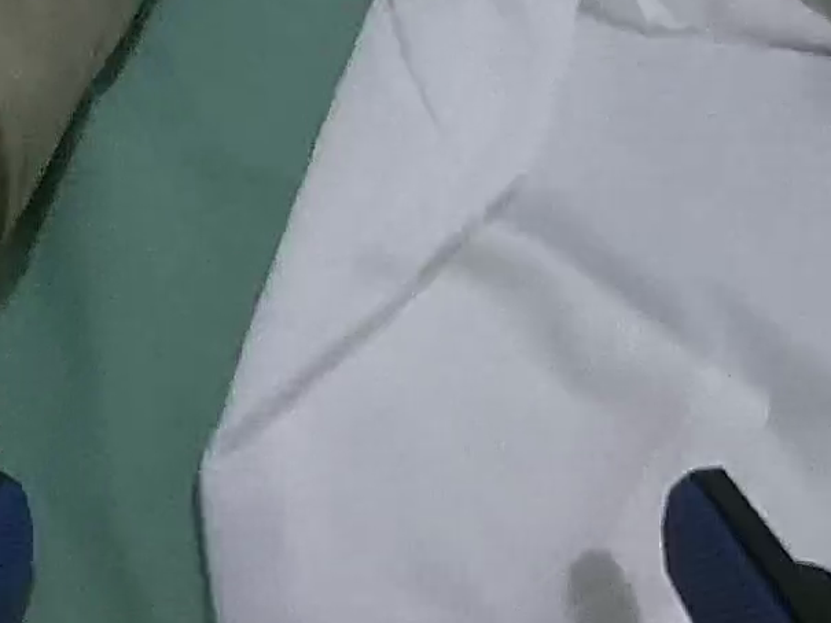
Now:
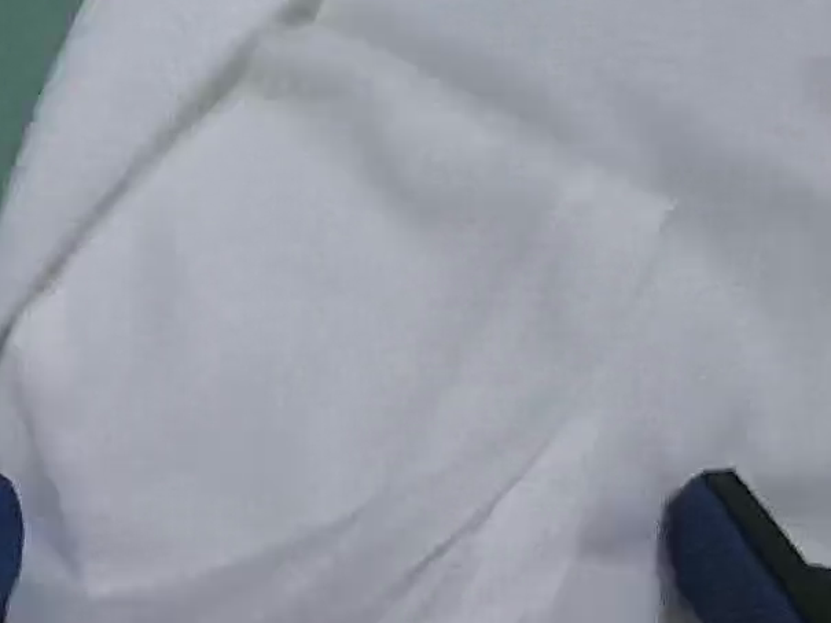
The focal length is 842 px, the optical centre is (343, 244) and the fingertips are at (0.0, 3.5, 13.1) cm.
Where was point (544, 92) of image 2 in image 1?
[676, 300]
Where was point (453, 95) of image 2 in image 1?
[608, 295]
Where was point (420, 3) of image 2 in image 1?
[585, 207]
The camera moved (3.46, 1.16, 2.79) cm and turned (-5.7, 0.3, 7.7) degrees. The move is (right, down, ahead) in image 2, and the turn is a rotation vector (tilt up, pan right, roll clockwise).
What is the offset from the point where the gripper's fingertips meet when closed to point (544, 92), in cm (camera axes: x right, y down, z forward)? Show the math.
In image 1: (676, 300)
Lens distortion: too large to triangulate
Depth ≈ 13.8 cm
Right of the camera ≈ 3.4 cm
Down from the camera ≈ -2.6 cm
Offset = (right, down, depth) - fingertips = (3.4, -2.6, 13.8) - (0.0, 3.5, 13.1) = (3.4, -6.1, 0.7) cm
Would the fingertips close on that exact spot? no
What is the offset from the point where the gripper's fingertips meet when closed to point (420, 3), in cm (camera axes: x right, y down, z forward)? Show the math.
In image 1: (585, 207)
Lens distortion: small
Without the rotation = (585, 207) rotated by (5.7, -0.3, -7.7) degrees = (570, 91)
Disparity in x = 570 - 420 = 150 px
Pixels from centre = 570 - 343 = 227 px
Depth = (focal length × move right - pixels from centre × move ahead) / disparity = (842 × 3.46 - 227 × 2.79) / 150 = (2913.32 - 633.33) / 150 = 2279.99 / 150 = 15.2 cm
Right of the camera = (x - centre x) × depth / focal length = (420 - 343) × 15.2 / 842 = 1.4 cm
Down from the camera = (y - centre y) × depth / focal length = (3 - 244) × 15.2 / 842 = -4.4 cm
Offset = (right, down, depth) - fingertips = (1.4, -4.4, 15.2) - (0.0, 3.5, 13.1) = (1.4, -7.9, 2.1) cm
Would the fingertips close on that exact spot? no
